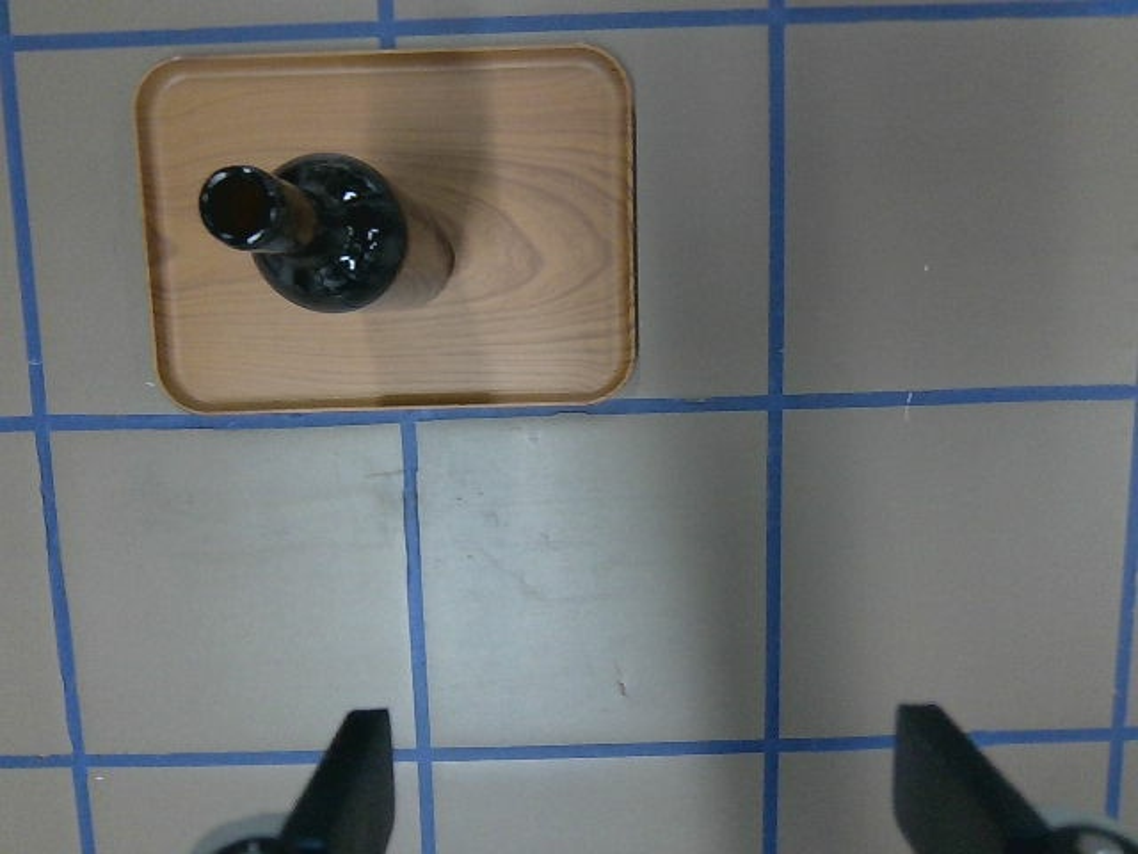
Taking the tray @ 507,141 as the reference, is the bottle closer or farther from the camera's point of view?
closer
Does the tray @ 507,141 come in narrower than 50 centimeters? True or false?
true
